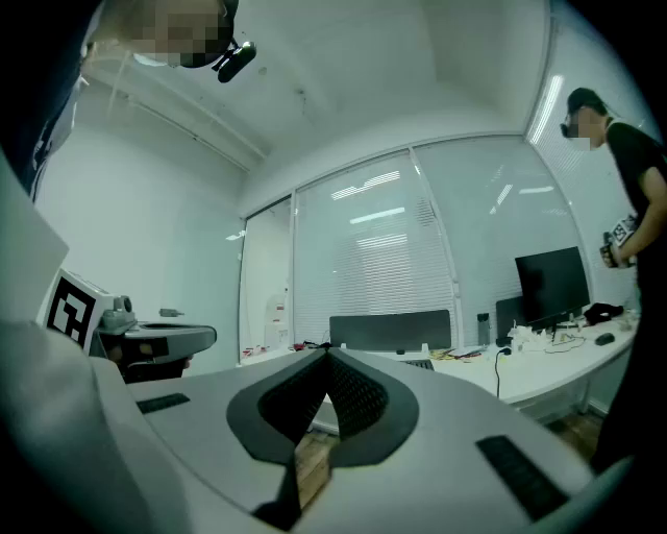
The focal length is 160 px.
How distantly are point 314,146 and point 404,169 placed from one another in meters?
1.17

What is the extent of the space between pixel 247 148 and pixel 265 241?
1.65 metres

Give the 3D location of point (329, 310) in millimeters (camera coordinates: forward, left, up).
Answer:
(1161, 8, -302)

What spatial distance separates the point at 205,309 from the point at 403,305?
1850mm

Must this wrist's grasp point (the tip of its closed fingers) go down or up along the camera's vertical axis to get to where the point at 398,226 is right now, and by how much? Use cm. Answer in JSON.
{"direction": "up", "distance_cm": 36.6}

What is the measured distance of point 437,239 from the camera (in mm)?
921

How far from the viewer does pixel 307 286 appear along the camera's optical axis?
1.29m

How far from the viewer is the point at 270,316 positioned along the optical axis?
151.6 cm

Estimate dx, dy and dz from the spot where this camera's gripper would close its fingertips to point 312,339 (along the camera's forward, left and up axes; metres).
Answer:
(1.063, 0.140, -0.491)

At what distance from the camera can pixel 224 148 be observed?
1.76 meters

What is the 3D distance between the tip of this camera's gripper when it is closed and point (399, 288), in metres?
0.99

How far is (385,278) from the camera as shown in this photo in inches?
40.75

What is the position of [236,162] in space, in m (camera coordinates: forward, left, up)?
(1.947, 1.479, 1.686)

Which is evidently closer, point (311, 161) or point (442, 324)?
point (442, 324)

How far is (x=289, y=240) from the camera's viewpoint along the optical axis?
58.02 inches

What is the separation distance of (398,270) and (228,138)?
9.380 ft

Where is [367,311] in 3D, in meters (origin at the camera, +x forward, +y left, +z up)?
(1.042, -0.249, -0.282)

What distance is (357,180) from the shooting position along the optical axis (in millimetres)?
1304

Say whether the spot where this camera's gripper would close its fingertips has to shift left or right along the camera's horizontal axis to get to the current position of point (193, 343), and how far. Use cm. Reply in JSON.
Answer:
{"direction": "left", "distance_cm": 14.4}

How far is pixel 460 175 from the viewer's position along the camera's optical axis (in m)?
0.88

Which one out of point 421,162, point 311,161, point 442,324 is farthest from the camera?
point 311,161

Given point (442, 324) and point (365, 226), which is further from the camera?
point (365, 226)

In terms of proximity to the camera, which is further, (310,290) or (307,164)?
(307,164)

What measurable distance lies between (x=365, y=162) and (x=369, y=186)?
0.28m

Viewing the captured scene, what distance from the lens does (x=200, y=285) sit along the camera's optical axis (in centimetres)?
138.0

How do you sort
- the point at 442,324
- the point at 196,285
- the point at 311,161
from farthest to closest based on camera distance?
the point at 311,161 → the point at 196,285 → the point at 442,324

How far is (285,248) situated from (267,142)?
74.03 inches
